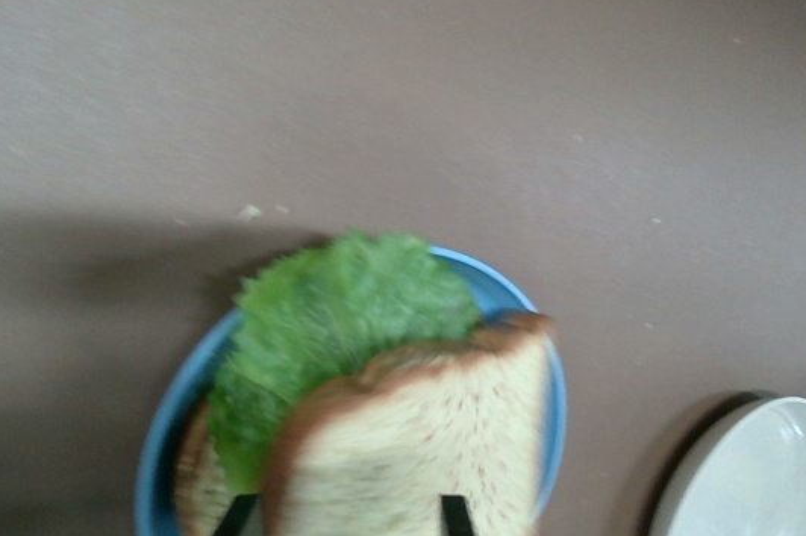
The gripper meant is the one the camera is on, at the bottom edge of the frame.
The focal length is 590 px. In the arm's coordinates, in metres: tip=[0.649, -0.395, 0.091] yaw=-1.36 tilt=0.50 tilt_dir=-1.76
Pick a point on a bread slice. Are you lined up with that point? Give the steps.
Bread slice: at (437, 418)
Going straight down, the gripper lands at: (340, 511)
Error right in the image ≈ 0.034 m
Error up in the image ≈ 0.021 m
Image right, in the arm's axes = (cos(yaw), sin(yaw)) = (cos(-1.36), sin(-1.36)) = (0.209, -0.978)
Image up, in the arm's axes = (-sin(yaw), cos(yaw)) = (0.978, 0.209)
Move = error right · image right + error up · image up = 0.034 · (0.209, -0.978) + 0.021 · (0.978, 0.209) = (0.028, -0.029) m
Target = tip + move = (0.649, -0.395) + (0.028, -0.029) = (0.677, -0.424) m
Distance to move = √(0.028² + (-0.029)²) = 0.040 m
Lined up (within 0.02 m)? 0.040 ≥ 0.02, so no
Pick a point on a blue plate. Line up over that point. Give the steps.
Blue plate: at (497, 296)
Going straight down, the gripper lands at: (340, 511)
Error right in the image ≈ 0.106 m
Error up in the image ≈ 0.035 m
Image right, in the arm's axes = (cos(yaw), sin(yaw)) = (cos(-1.36), sin(-1.36)) = (0.209, -0.978)
Image up, in the arm's axes = (-sin(yaw), cos(yaw)) = (0.978, 0.209)
Move = error right · image right + error up · image up = 0.106 · (0.209, -0.978) + 0.035 · (0.978, 0.209) = (0.056, -0.096) m
Target = tip + move = (0.649, -0.395) + (0.056, -0.096) = (0.705, -0.491) m
Distance to move = √(0.056² + (-0.096)²) = 0.111 m
Already lined up (within 0.02 m)? 0.111 ≥ 0.02, so no
